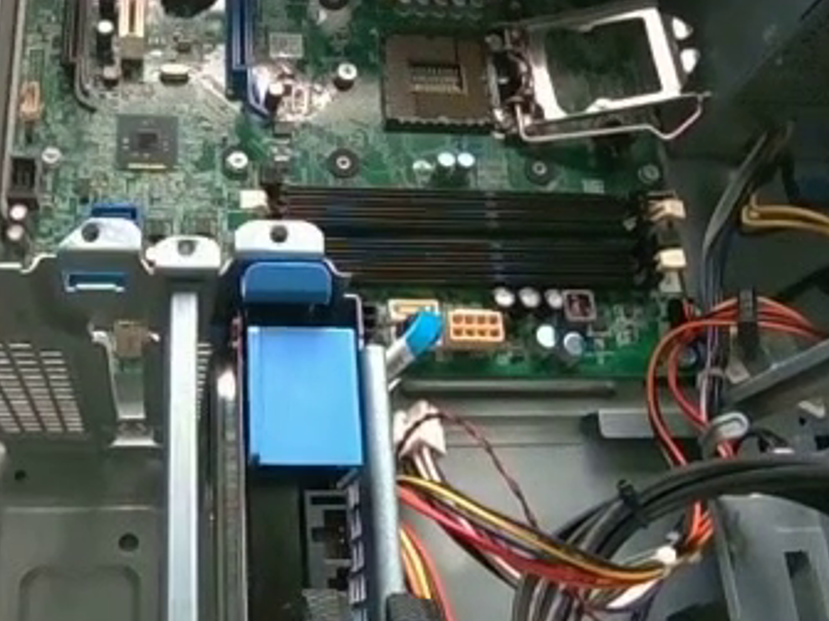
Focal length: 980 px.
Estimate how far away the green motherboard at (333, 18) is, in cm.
38.9
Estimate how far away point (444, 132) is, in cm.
37.0
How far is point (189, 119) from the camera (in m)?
0.359
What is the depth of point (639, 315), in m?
0.349
